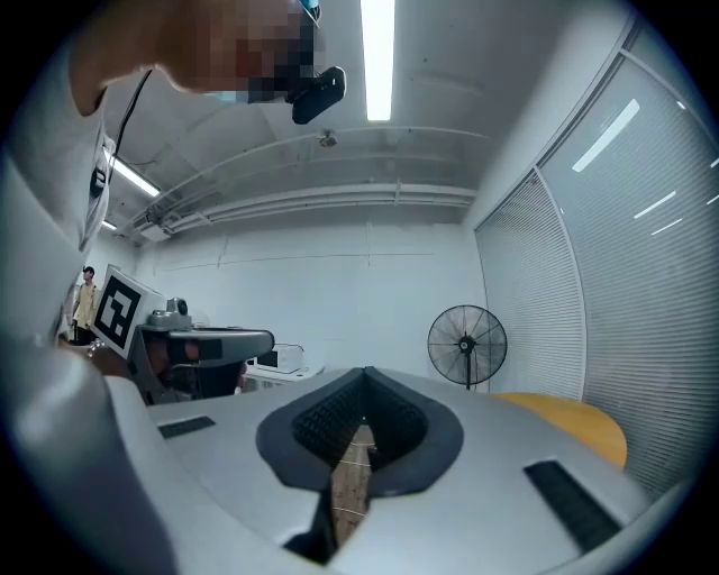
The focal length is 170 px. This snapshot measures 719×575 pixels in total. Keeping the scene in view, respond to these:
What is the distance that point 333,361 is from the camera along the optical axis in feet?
6.739

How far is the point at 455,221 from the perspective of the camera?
7.587 ft

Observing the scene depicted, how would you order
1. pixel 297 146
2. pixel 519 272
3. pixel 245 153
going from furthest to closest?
1. pixel 297 146
2. pixel 245 153
3. pixel 519 272

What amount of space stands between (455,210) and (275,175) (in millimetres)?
3100

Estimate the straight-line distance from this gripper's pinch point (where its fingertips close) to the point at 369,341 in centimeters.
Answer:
206.9

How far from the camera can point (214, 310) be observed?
92.09 inches

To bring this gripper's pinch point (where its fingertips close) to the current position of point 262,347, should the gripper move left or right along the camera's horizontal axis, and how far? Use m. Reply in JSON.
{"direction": "left", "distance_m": 0.099}

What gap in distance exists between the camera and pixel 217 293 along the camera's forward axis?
239.9cm

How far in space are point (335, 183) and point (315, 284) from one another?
1.616 metres

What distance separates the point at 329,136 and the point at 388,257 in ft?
5.150

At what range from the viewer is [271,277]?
7.722ft

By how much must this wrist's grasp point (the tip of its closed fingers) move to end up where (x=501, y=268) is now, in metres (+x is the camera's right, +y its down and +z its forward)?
(1.464, -0.227, 1.373)

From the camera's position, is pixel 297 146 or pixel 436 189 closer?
pixel 436 189

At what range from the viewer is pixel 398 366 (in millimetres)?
1975

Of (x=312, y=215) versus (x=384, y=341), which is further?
(x=312, y=215)

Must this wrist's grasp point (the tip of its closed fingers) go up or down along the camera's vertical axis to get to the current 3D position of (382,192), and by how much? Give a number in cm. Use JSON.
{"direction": "up", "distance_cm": 120.9}

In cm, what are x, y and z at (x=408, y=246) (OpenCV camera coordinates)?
(65.0, -54.3, 228.5)

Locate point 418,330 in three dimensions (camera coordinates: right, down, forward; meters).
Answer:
(0.714, 0.566, 2.039)

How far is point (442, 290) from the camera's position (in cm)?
211.2

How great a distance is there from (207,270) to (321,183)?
2.604 meters

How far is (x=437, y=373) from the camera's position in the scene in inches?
74.87

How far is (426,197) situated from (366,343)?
6.560 ft

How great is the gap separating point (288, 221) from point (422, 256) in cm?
215.1

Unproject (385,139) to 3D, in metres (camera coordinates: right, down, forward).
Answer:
(0.350, -2.089, 1.991)

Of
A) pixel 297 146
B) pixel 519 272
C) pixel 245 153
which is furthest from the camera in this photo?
pixel 297 146

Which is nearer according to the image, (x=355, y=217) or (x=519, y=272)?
(x=519, y=272)

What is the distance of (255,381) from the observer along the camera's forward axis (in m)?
2.013
